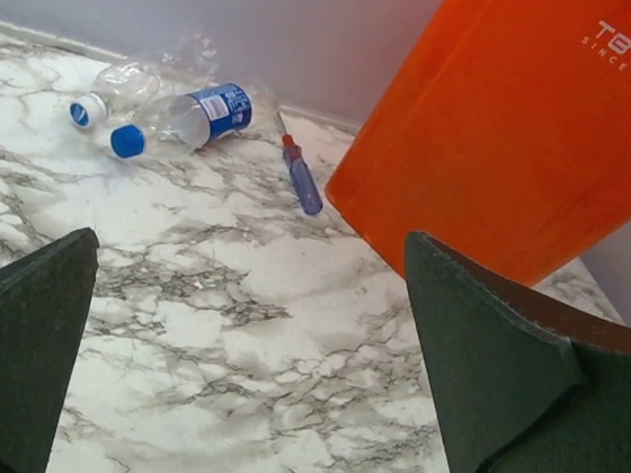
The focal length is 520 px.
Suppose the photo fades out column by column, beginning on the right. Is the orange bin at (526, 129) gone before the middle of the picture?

yes

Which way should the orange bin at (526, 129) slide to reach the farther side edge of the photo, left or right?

left

